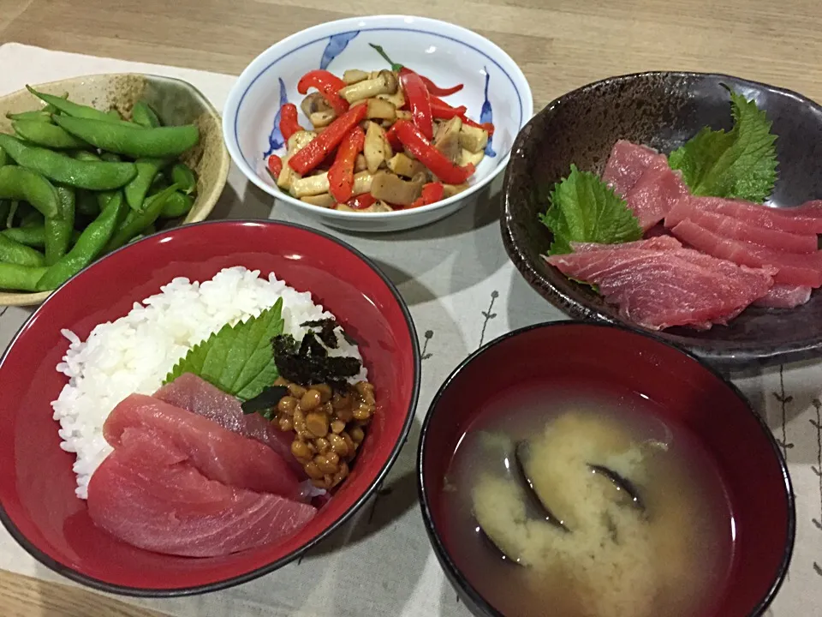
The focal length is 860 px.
Give the true size of the blue and white bowl at pixel (354, 51) along its longest axis. In cm, please. Roughly is fine.
Approximately 16 cm
How much does the tuna sashimi slice at pixel (183, 506) measure along its longest side, in cm? Roughly is fine.
Approximately 7 cm
Camera distance of the blue and white bowl at pixel (354, 51), in cm? Roughly is fine.
Approximately 47 cm
